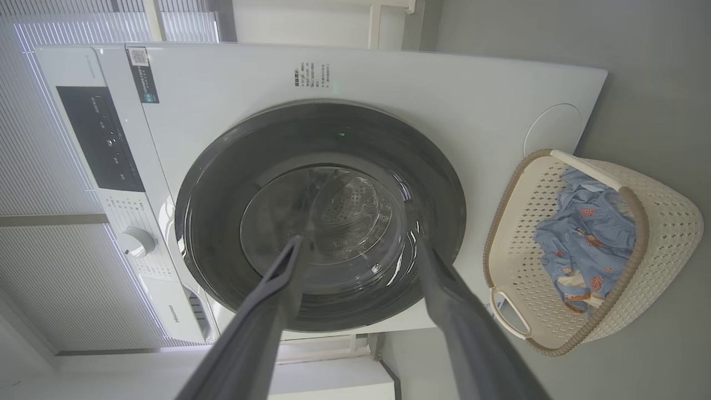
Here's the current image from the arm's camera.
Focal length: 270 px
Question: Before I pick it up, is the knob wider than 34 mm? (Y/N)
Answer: Y

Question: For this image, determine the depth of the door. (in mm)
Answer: Maybe 378 mm.

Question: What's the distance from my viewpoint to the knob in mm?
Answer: About 434 mm from the camera.

